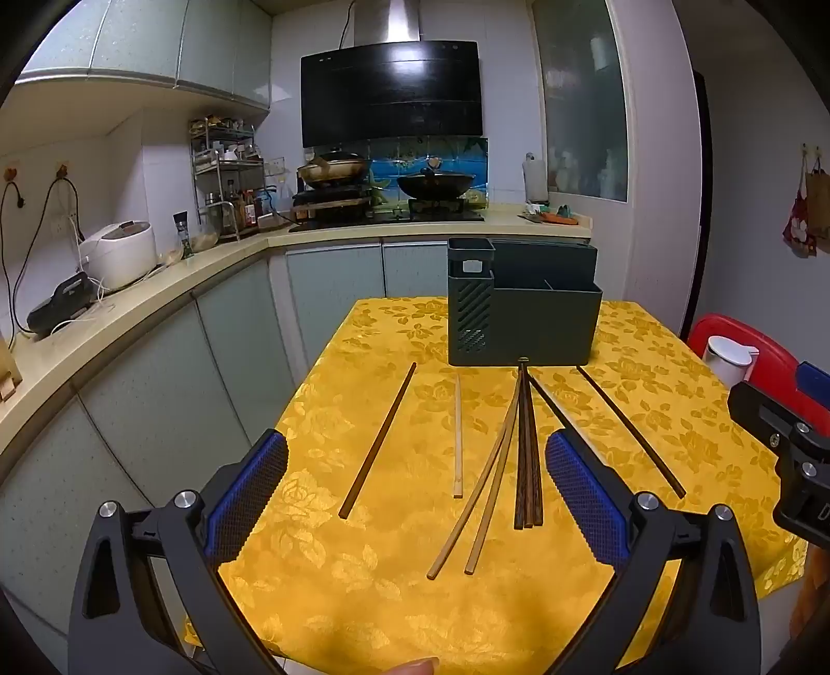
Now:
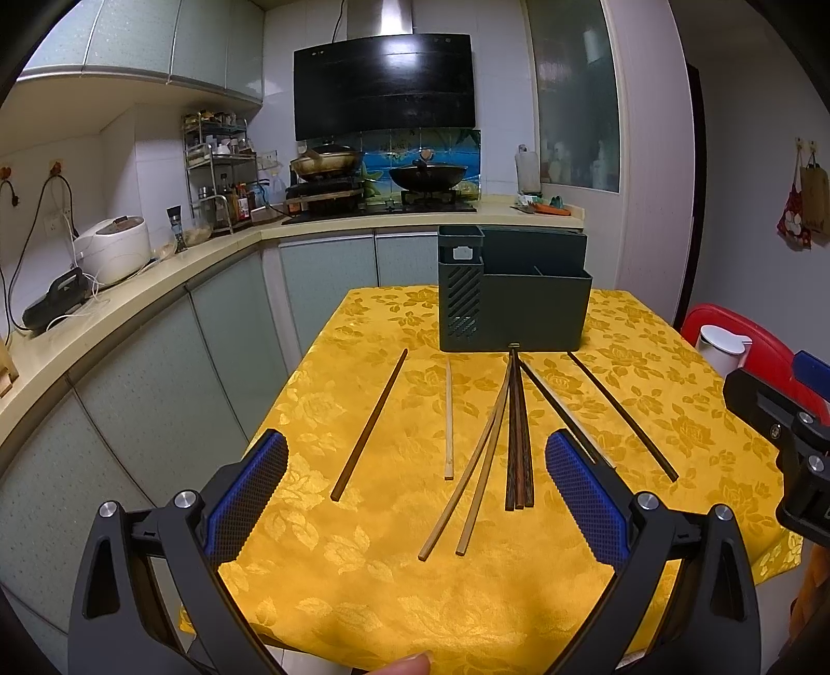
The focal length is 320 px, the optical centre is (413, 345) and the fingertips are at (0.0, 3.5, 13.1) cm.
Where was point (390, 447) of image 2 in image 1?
[399, 464]
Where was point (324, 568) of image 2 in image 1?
[331, 586]
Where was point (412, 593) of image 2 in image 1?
[420, 611]
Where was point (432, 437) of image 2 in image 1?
[441, 455]
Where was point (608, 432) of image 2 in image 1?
[617, 448]
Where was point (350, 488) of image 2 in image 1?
[358, 505]
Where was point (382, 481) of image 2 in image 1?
[390, 499]
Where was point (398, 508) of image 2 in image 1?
[406, 526]
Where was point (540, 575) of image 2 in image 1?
[548, 593]
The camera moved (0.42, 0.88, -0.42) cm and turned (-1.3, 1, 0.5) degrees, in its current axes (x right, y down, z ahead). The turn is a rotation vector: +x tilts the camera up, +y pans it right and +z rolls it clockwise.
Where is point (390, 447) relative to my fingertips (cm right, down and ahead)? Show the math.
In image 1: (399, 464)
Lens distortion: small
Corrected for the turn = (399, 464) rotated by (1.3, -1, -0.5) degrees = (395, 456)
Shift in y = 456 - 447 = 9 px, too small to triangulate
Depth ~ 30.1 cm
Right of the camera ~ -2.2 cm
Down from the camera ~ 10.0 cm
From the fingertips = (right, down, depth) - fingertips = (-2.2, 10.0, 30.1) - (0.0, 3.5, 13.1) = (-2.2, 6.5, 17.0) cm
Between the fingers? no
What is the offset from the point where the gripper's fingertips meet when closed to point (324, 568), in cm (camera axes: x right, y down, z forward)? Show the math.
In image 1: (331, 586)
Lens distortion: too large to triangulate
Depth ~ 18.8 cm
Right of the camera ~ -6.6 cm
Down from the camera ~ 16.6 cm
From the fingertips = (right, down, depth) - fingertips = (-6.6, 16.6, 18.8) - (0.0, 3.5, 13.1) = (-6.6, 13.1, 5.7) cm
Between the fingers? no
